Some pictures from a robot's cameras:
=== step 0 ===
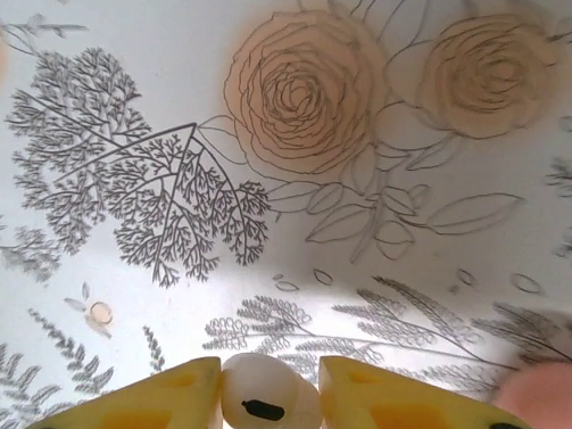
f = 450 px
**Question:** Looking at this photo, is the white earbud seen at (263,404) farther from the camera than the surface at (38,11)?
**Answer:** Nope

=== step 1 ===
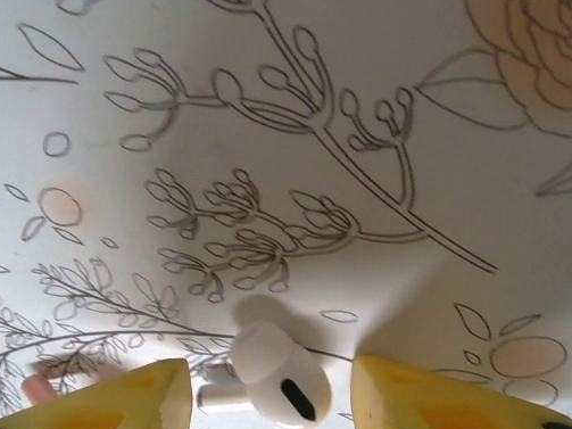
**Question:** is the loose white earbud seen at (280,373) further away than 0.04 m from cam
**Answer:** Yep

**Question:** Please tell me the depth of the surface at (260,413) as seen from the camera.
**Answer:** Around 0.086 m

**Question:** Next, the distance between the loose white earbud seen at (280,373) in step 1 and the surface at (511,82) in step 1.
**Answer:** Around 0.063 m

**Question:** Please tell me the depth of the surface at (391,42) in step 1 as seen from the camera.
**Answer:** Around 0.061 m

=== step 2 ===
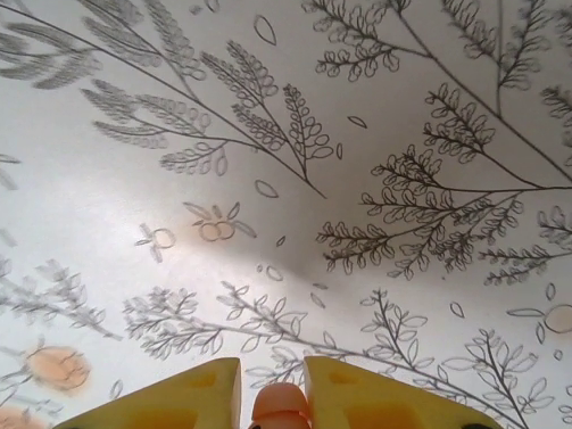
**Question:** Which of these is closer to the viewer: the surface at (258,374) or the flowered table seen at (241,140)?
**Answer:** The flowered table seen at (241,140)

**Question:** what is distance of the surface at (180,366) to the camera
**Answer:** Around 0.131 m

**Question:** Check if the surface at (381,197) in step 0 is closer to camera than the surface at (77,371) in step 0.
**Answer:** Yep

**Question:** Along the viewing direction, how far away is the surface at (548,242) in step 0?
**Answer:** Around 0.103 m

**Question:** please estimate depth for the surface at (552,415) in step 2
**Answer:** Around 0.134 m

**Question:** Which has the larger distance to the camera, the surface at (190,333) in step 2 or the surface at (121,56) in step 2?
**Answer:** The surface at (190,333) in step 2

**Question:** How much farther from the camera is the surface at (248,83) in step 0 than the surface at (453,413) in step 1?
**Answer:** 0.037 m

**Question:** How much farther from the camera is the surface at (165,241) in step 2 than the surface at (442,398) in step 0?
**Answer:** 0.045 m

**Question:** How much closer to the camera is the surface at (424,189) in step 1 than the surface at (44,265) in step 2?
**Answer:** 0.049 m

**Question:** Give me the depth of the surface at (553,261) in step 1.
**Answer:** Around 0.074 m

